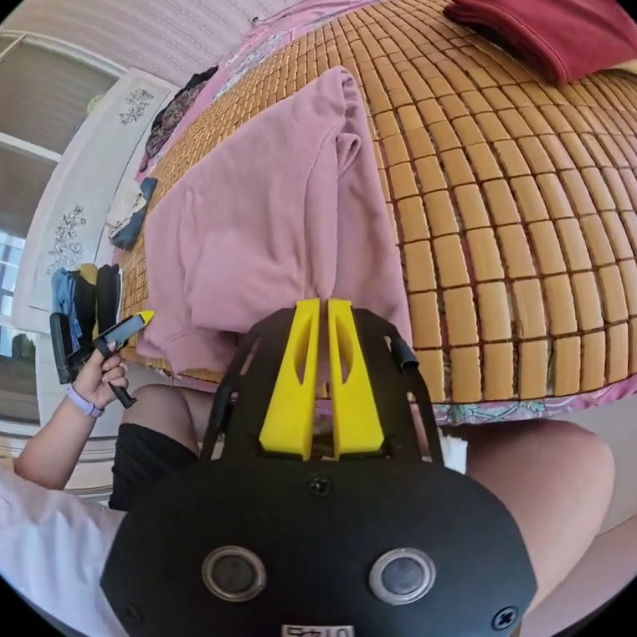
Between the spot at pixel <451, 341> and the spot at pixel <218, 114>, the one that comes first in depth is the spot at pixel <451, 341>.
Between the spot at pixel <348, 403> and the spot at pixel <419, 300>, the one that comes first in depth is the spot at pixel <348, 403>.
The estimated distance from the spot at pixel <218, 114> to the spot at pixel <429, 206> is 0.68 m.
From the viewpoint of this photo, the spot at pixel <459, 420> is 0.15 m away.
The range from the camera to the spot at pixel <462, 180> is 0.14 m.
